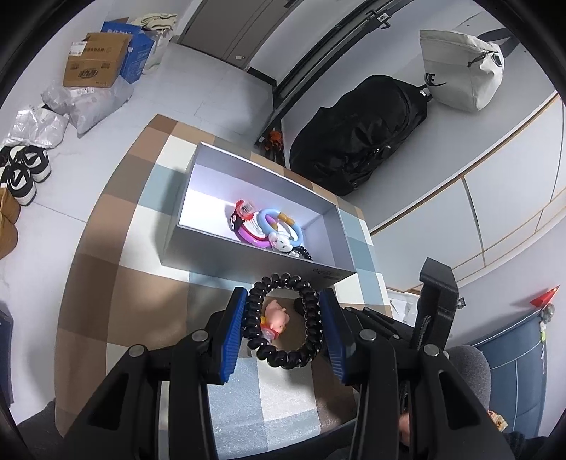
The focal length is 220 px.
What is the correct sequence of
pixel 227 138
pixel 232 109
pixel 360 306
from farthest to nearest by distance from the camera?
pixel 232 109
pixel 227 138
pixel 360 306

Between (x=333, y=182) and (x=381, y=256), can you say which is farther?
(x=381, y=256)

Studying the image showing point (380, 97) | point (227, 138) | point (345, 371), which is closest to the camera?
point (345, 371)

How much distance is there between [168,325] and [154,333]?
0.045ft

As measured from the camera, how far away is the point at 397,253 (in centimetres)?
68.9

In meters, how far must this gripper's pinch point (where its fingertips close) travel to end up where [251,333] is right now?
0.04

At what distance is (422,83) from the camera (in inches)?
17.86

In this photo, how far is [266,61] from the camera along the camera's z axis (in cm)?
170.9

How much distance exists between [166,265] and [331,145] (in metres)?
0.51

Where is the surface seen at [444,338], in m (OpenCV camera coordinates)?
(0.110, 0.066, 0.106)

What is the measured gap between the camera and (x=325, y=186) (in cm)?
58.7

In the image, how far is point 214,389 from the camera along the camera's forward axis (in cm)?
13.6

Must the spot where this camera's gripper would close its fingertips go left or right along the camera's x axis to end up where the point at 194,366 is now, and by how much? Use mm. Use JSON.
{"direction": "left", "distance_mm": 29}

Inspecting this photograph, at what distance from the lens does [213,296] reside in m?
0.18

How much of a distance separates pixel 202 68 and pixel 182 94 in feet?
2.18

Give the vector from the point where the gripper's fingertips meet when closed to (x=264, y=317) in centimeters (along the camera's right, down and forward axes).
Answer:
(-1.6, 3.5, 6.1)

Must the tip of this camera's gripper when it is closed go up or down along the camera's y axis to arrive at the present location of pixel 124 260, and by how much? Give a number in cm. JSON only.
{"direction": "up", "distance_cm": 2.0}

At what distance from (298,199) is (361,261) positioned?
0.18 meters

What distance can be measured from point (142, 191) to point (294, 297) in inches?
7.69

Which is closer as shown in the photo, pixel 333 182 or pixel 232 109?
pixel 333 182

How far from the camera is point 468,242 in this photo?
669 millimetres

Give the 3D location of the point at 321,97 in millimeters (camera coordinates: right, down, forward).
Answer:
(214, -785, 993)

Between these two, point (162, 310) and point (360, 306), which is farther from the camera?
point (360, 306)

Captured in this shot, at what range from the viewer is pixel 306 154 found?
597 millimetres

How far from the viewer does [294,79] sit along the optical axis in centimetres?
159.6

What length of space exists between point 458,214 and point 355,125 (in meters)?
0.42

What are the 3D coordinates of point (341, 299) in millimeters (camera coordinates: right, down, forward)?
(80, 78, 282)
